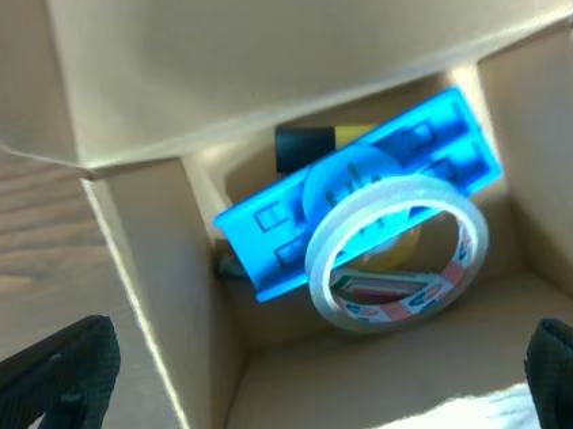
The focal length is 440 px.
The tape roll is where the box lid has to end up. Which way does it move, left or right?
right
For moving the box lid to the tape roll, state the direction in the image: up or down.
down
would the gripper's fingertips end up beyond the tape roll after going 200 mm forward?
yes
